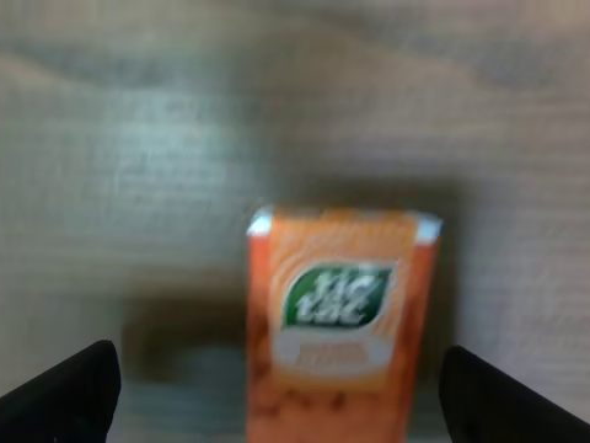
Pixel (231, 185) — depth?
92mm or so.

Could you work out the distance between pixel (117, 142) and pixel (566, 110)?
About 100mm, straight-line.

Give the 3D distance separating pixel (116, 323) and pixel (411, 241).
74mm or so.

